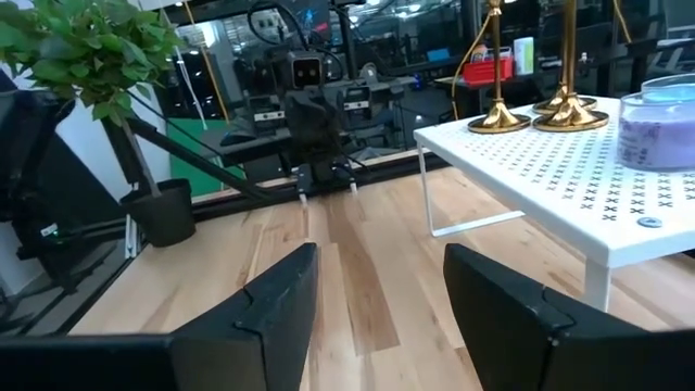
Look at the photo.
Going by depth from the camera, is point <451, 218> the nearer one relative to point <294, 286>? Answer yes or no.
No.
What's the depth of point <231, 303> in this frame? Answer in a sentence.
The depth at point <231, 303> is 6.7 centimetres.
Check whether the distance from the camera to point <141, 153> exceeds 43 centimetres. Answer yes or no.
Yes.
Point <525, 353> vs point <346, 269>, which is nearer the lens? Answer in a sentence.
For point <525, 353> versus point <346, 269>, closer to the camera is point <525, 353>.
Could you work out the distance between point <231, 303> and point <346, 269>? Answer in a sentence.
As the crow flies, point <231, 303> to point <346, 269> is 41.1 centimetres.
